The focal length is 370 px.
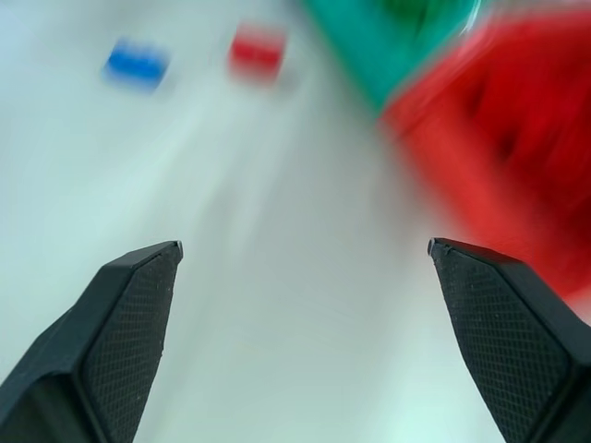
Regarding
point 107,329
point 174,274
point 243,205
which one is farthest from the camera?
point 243,205

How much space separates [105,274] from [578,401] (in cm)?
8.5

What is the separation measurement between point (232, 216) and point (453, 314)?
12.4cm

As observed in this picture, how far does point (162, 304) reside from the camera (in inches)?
3.47

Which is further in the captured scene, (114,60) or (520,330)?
(114,60)

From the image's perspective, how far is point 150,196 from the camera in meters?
0.192

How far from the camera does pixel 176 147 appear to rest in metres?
0.209

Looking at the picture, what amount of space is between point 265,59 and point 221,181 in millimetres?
94

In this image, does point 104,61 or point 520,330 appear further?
point 104,61

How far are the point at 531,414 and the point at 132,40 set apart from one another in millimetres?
285

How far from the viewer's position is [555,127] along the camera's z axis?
17.9 cm

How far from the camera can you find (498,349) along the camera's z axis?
0.071 meters

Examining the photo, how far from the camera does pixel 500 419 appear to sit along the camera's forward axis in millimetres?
71

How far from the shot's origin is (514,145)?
0.189 metres

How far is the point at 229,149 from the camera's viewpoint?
210 millimetres

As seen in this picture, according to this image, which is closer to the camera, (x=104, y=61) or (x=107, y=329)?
(x=107, y=329)

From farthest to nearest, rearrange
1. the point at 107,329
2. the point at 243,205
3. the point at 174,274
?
1. the point at 243,205
2. the point at 174,274
3. the point at 107,329

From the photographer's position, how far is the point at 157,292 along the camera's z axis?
0.277 ft

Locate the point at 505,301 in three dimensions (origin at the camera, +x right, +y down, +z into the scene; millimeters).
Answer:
(41, 15, 69)

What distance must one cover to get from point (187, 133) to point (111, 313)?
168mm

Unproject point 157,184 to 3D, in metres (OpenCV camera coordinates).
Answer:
(-0.072, -0.020, 0.197)

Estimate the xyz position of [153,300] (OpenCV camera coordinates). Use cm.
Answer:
(-3.1, 1.8, 8.1)

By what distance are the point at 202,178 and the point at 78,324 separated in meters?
0.145
